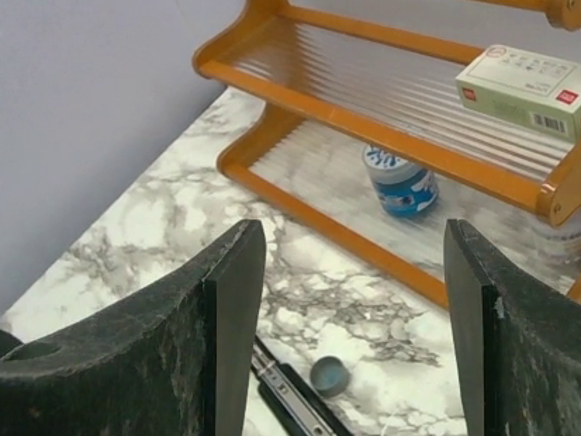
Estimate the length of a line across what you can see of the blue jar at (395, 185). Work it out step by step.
Real span ≈ 7.6 cm
Edges: (369, 175), (434, 202)
Span in pixels = √((434 − 369)² + (202 − 175)²) = 70 px
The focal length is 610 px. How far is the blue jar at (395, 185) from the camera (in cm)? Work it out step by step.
Distance = focal length × real span ÷ span in pixels = 610 × 7.6 ÷ 70 = 66.2 cm
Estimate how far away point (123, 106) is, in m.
0.902
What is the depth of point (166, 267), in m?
0.723
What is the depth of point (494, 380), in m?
0.086
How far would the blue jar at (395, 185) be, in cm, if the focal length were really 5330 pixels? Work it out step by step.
Distance = focal length × real span ÷ span in pixels = 5330 × 7.6 ÷ 70 = 578.7 cm
